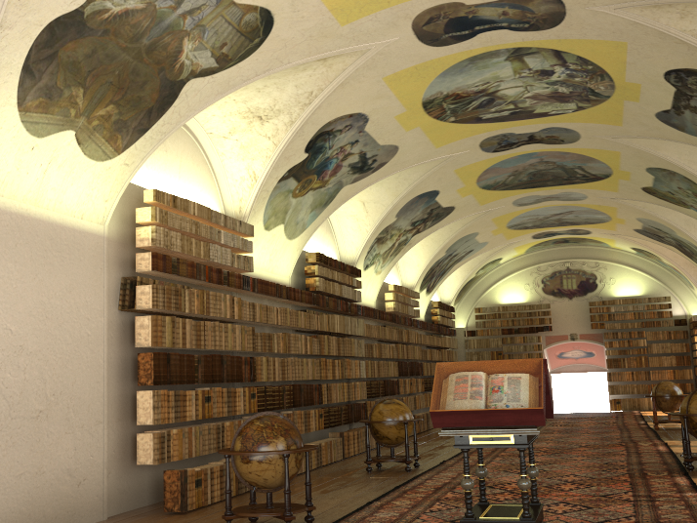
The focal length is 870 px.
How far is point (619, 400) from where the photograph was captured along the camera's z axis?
123 feet

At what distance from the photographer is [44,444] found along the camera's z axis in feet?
35.7

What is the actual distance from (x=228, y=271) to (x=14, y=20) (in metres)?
6.98

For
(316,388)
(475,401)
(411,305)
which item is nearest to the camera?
(475,401)

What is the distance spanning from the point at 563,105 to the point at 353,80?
18.5ft

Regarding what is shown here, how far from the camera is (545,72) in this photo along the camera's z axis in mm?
16621

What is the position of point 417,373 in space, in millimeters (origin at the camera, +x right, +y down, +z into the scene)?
(2378, 3870, 30239)

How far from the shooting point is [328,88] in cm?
1524

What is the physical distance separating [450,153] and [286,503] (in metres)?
12.8

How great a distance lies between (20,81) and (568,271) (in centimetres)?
3324

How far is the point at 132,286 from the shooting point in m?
13.4

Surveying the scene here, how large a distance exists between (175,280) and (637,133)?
11.3 metres

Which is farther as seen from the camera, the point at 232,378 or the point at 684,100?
the point at 684,100

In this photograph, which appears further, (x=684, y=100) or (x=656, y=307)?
(x=656, y=307)

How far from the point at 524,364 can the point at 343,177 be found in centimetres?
1005

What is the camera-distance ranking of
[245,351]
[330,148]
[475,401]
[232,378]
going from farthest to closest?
[330,148] → [245,351] → [232,378] → [475,401]

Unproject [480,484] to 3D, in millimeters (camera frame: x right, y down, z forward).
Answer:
(1659, 2802, 11029)

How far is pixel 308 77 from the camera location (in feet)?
48.9

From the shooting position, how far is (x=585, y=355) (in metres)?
40.9

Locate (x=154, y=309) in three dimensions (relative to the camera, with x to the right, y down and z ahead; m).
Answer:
(-2.95, 0.73, 13.09)

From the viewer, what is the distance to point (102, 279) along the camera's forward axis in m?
12.4

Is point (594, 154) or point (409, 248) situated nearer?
point (594, 154)

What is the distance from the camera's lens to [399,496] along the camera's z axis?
13305 mm
